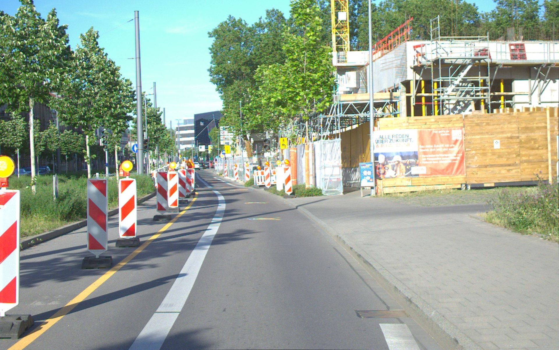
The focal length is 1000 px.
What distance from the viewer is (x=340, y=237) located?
65.1ft

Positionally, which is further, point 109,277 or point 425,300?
point 109,277

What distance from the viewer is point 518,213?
58.9 ft

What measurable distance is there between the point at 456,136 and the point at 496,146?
1479 millimetres

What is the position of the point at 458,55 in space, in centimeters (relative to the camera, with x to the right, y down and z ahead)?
(967, -617, 5337)

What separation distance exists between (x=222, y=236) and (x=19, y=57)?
28.4 ft

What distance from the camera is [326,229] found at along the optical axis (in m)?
22.9

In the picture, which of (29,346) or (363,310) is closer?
(29,346)

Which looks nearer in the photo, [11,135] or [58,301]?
[58,301]

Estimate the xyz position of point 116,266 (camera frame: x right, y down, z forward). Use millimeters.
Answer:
(-2303, 1348, 14225)

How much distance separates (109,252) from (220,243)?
15.4 ft

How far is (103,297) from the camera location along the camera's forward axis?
11595mm

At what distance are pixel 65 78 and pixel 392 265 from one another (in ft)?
45.6

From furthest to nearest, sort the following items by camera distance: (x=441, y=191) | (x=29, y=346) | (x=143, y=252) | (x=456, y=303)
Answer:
(x=441, y=191) → (x=143, y=252) → (x=456, y=303) → (x=29, y=346)

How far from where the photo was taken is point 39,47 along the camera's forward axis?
82.2ft

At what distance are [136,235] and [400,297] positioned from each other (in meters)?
8.00

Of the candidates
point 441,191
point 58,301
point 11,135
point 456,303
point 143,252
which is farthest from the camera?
point 11,135

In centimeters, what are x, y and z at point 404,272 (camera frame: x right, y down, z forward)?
(164, 129, 1291)

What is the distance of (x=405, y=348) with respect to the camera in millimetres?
8516

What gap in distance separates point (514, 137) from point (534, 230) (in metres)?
19.9

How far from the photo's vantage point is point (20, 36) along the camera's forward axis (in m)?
24.8

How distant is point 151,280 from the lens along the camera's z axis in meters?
13.2

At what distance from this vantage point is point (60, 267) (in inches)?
577
